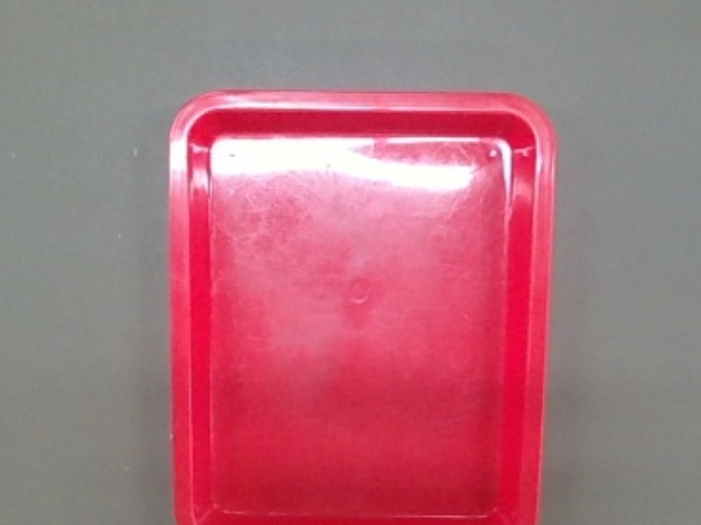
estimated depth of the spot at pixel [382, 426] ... 547 mm
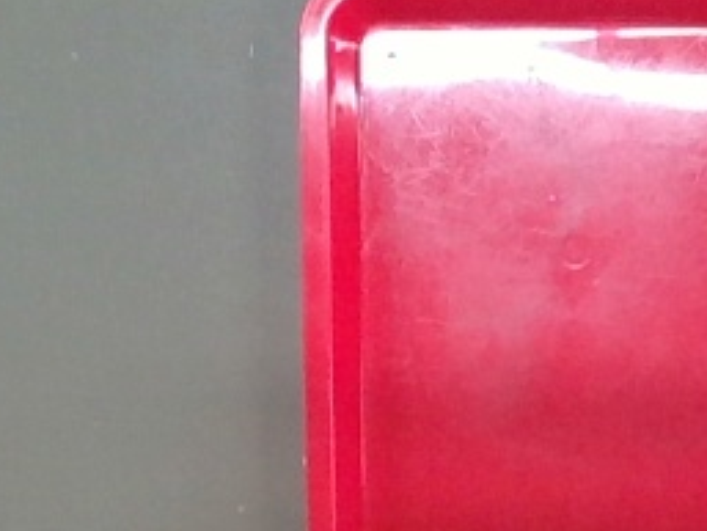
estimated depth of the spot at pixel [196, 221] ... 571 mm
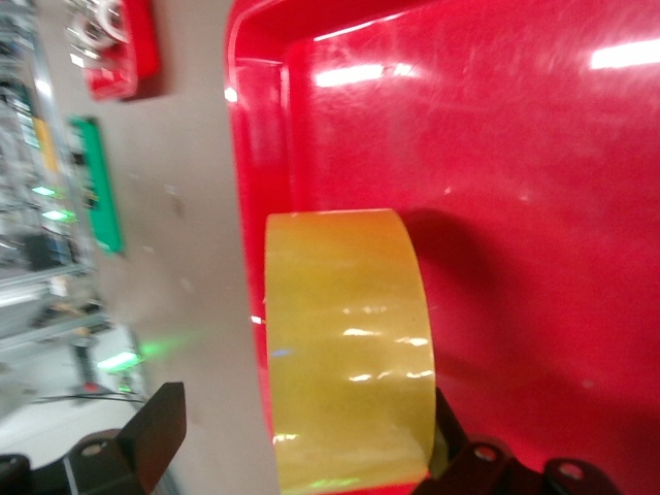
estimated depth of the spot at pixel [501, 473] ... 97 mm
